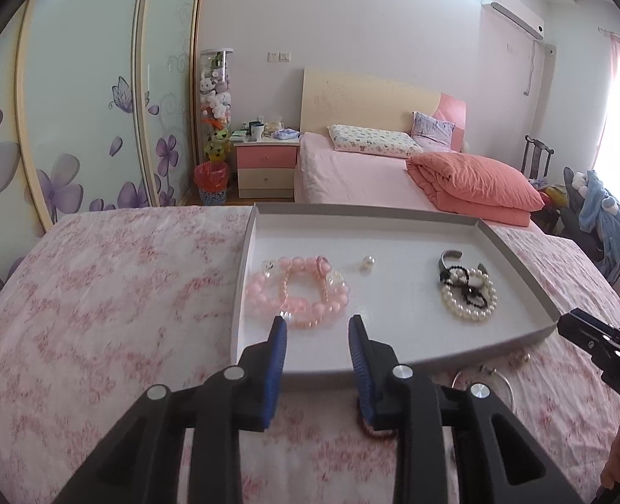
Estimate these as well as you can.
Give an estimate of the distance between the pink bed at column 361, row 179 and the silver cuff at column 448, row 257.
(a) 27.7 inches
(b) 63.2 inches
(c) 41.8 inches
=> c
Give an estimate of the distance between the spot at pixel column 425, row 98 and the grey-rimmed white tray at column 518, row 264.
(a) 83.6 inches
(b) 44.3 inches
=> a
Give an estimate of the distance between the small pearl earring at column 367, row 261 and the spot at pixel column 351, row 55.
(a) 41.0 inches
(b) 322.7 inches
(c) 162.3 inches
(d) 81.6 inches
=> d
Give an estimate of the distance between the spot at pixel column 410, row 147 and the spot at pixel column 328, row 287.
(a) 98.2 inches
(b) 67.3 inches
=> b
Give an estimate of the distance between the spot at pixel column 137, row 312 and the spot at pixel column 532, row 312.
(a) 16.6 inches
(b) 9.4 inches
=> a
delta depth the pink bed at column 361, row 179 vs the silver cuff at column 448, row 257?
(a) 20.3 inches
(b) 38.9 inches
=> b
